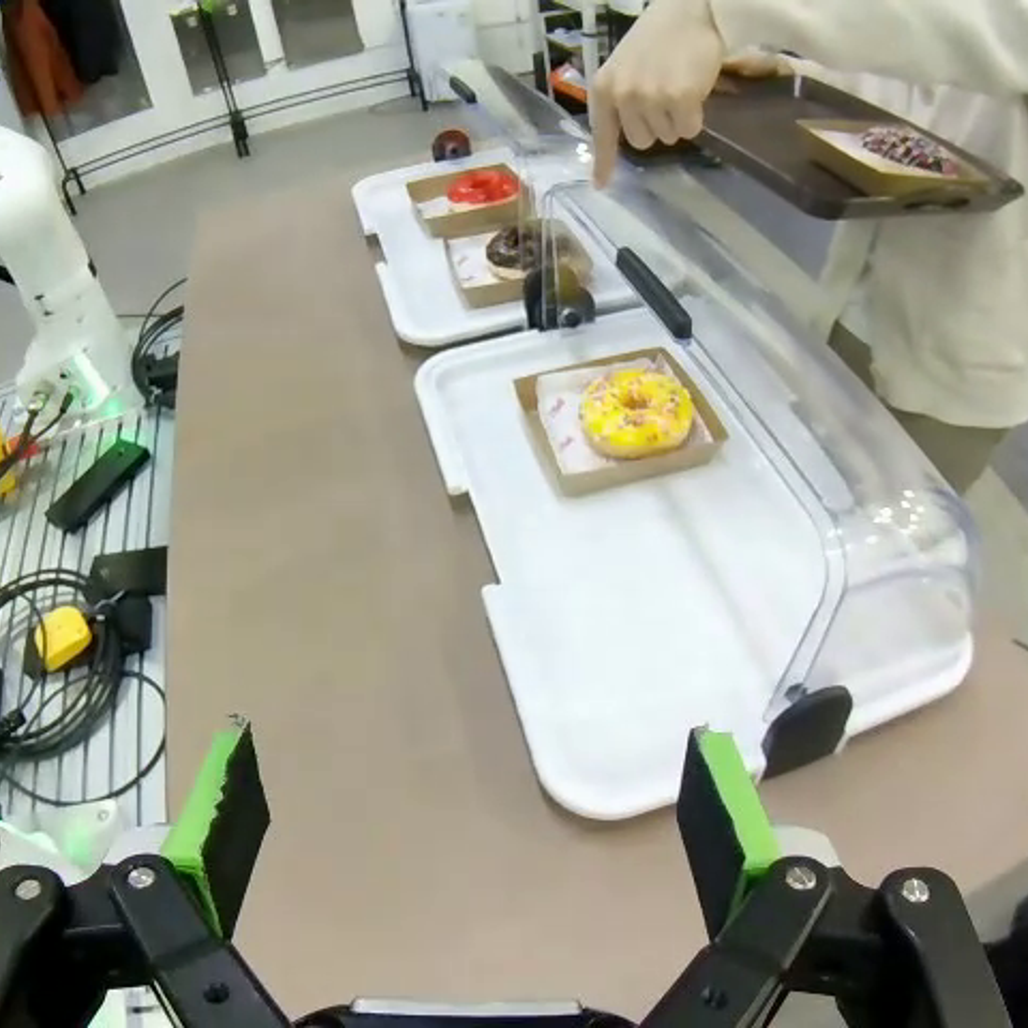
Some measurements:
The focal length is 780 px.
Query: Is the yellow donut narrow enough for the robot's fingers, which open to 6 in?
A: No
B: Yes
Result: B
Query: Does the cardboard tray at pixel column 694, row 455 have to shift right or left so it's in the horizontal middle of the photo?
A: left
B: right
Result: A
